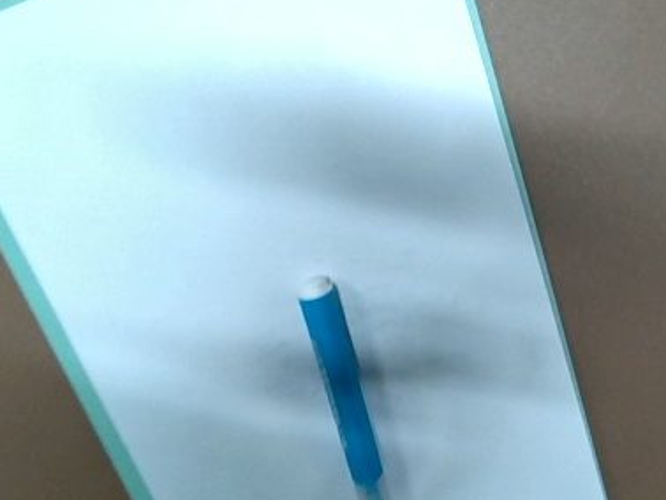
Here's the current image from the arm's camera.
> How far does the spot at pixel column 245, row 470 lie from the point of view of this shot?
About 32.6 centimeters
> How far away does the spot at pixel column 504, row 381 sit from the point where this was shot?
About 29.9 centimeters
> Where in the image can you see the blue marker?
column 340, row 404
